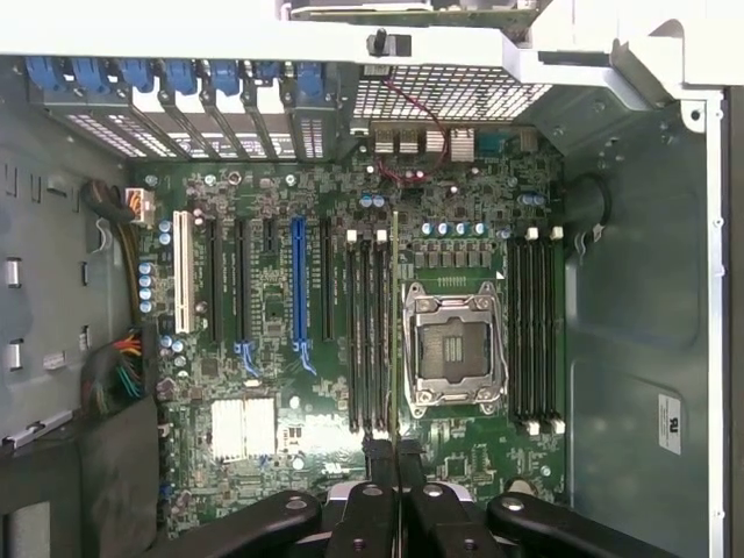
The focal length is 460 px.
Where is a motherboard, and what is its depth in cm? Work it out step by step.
Position in the image: (272, 272)
Opposite edges: (161, 349), (562, 326)
Size in the image = sqrt((562 - 161)^2 + (349 - 326)^2) = 402 px
Physical size ≈ 30.3 cm
Depth = focal length * physical size / size in the image = 460 * 30.3 / 402 = 34.7 cm
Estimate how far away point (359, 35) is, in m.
0.20
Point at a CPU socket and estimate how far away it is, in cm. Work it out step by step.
Position in the image: (456, 365)
Opposite edges: (453, 295), (456, 404)
Size in the image = sqrt((456 - 453)^2 + (404 - 295)^2) = 109 px
Physical size ≈ 8.2 cm
Depth = focal length * physical size / size in the image = 460 * 8.2 / 109 = 34.6 cm
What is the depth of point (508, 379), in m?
0.35
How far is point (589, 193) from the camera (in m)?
0.32
